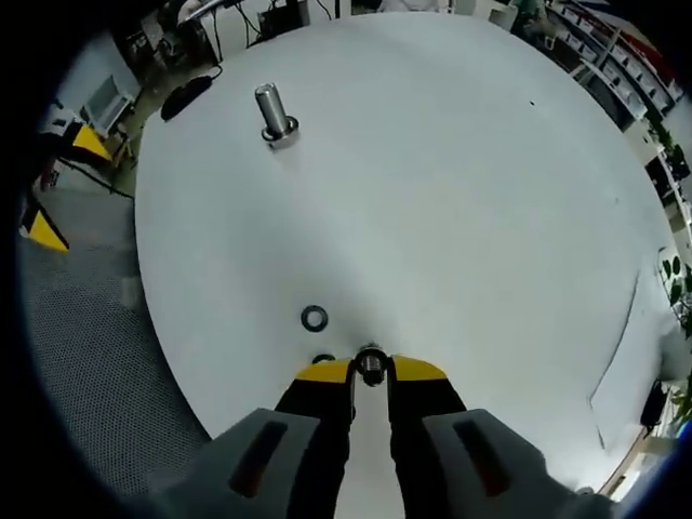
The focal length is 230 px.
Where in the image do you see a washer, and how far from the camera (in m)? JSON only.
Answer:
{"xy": [371, 364], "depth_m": 0.118}

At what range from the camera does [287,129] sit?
0.18 m

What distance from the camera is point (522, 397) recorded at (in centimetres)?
13.2

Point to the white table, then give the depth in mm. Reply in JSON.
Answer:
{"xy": [454, 195], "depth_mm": 179}

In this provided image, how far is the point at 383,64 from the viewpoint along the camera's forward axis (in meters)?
0.24

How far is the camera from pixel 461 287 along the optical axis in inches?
6.24

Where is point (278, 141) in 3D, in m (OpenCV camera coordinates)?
(-0.078, -0.108, 0.182)

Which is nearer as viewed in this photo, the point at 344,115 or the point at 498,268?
the point at 498,268

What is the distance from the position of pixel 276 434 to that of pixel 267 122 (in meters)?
0.22

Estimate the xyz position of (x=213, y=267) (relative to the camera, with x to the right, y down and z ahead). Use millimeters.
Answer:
(-126, 8, 164)

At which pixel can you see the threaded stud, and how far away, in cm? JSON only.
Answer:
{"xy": [274, 111], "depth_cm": 15.6}

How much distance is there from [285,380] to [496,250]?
0.19 metres

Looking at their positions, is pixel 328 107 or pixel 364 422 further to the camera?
pixel 328 107

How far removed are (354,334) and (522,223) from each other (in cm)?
17.7

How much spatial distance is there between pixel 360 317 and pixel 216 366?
127 millimetres

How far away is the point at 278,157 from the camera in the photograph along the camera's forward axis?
192 mm

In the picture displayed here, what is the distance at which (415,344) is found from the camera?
0.487 ft

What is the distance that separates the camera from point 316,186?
182mm

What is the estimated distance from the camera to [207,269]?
16.4cm
